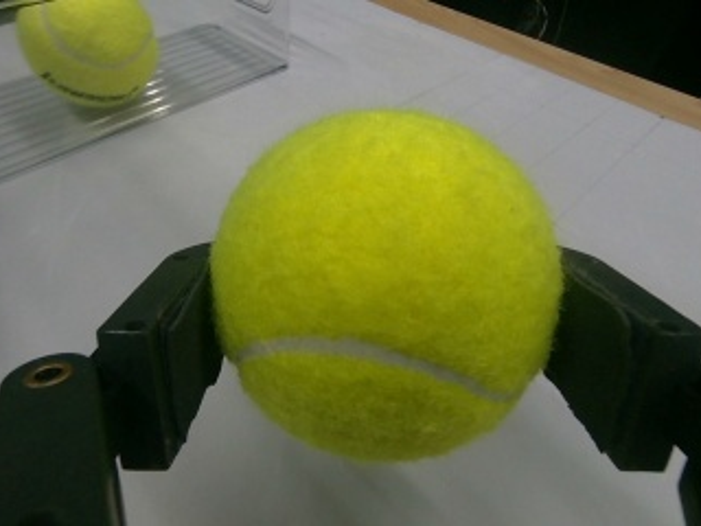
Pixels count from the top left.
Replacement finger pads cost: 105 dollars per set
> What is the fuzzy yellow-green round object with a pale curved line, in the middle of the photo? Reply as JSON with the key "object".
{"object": "tennis ball"}
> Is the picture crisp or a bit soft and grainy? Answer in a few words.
A bit soft and grainy
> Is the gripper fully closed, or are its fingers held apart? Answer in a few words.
Held apart, around an object
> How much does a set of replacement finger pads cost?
A set of replacement finger pads costs 105 dollars.
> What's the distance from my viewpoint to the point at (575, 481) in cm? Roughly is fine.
around 15 centimetres
